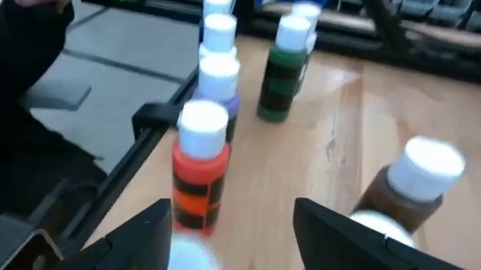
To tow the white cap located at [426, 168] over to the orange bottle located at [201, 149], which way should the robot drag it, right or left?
Left.
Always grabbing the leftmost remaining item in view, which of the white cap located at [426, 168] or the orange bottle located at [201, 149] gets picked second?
The white cap.
